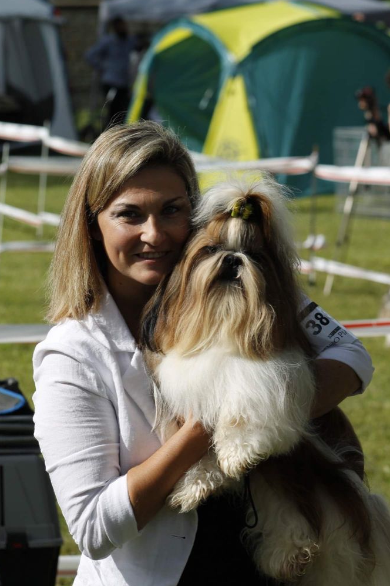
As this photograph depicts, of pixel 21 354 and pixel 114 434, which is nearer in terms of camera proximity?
pixel 114 434

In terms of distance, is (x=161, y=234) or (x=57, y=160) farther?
(x=57, y=160)

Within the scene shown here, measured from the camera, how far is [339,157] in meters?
9.26

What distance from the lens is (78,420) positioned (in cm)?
176

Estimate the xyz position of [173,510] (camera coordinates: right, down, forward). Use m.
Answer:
(-0.05, 0.48, 1.81)

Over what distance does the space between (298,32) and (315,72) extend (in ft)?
2.16

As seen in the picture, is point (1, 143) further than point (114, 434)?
Yes

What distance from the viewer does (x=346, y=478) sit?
194cm

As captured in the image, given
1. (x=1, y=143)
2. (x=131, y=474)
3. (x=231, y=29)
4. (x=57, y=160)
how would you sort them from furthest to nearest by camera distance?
(x=1, y=143), (x=231, y=29), (x=57, y=160), (x=131, y=474)

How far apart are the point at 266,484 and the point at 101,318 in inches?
21.3

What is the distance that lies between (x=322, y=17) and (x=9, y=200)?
5.55m

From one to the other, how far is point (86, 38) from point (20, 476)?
24.5 metres

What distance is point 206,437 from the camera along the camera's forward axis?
71.5 inches

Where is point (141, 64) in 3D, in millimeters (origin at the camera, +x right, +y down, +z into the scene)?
(-924, -3963, 14309)

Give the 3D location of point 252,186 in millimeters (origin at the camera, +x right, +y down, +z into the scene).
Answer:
(131, -242, 1863)

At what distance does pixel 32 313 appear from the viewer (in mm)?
6772

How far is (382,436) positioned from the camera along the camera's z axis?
179 inches

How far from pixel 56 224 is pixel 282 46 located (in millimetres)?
5146

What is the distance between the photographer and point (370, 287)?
25.9ft

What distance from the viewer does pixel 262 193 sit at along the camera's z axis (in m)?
1.84

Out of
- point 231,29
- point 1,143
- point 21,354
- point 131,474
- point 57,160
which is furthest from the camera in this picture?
point 1,143

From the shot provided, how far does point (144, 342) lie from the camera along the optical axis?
6.23 feet

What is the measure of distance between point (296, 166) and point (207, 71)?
6.58 m
